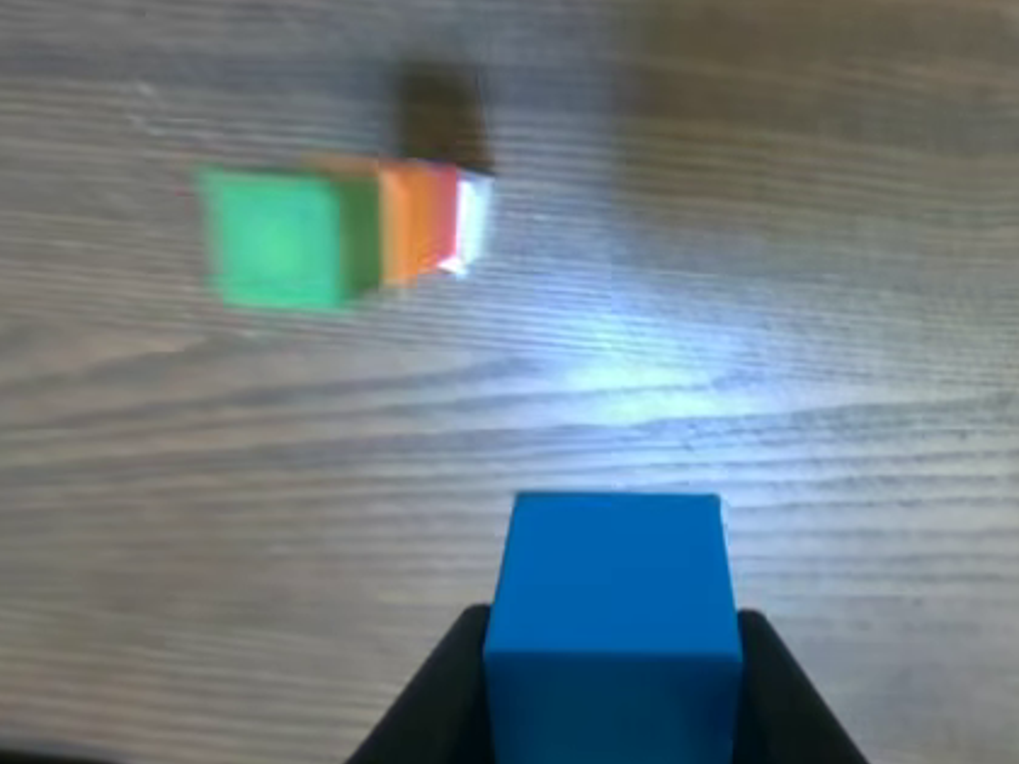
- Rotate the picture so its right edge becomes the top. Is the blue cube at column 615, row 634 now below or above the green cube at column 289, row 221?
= above
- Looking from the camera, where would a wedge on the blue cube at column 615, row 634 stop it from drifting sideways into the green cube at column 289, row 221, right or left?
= left
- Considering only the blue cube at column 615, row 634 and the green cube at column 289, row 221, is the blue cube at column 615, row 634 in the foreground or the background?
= the foreground
